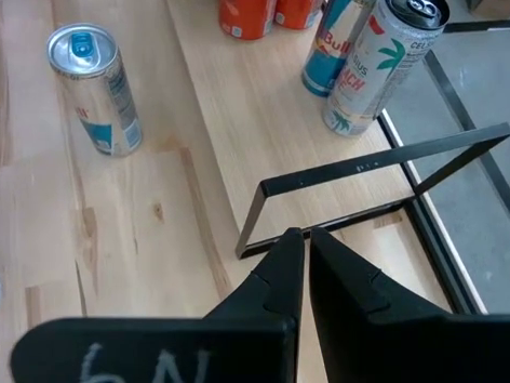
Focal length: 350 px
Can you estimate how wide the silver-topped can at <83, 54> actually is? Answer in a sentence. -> The real-world width of the silver-topped can at <83, 54> is close to 50 millimetres.
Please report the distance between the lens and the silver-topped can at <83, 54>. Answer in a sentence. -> From the lens, the silver-topped can at <83, 54> is about 271 millimetres away.
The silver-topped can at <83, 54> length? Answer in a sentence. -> Taking its longest dimension, the silver-topped can at <83, 54> measures about 136 millimetres.
